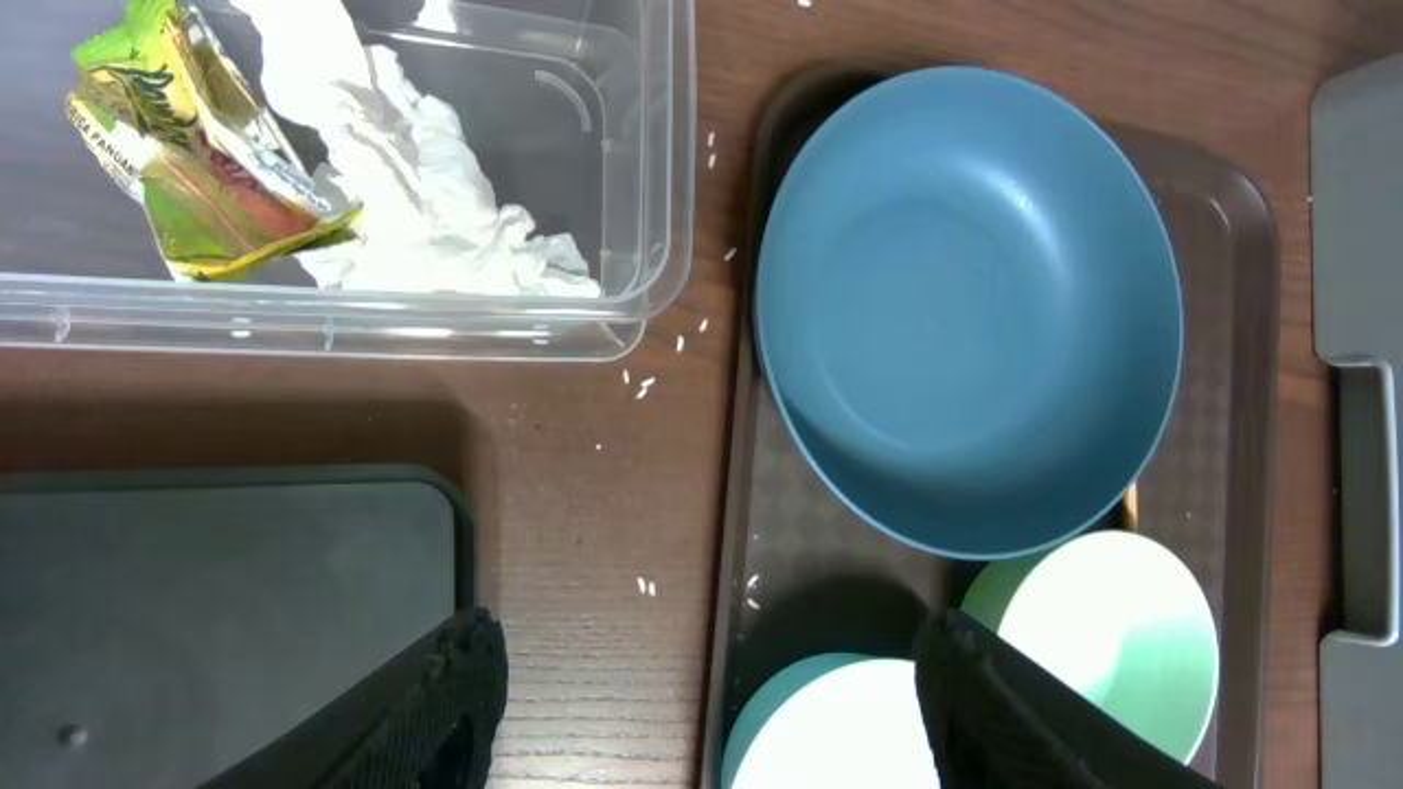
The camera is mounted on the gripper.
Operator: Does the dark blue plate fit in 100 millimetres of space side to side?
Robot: No
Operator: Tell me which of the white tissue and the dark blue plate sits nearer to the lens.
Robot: The white tissue
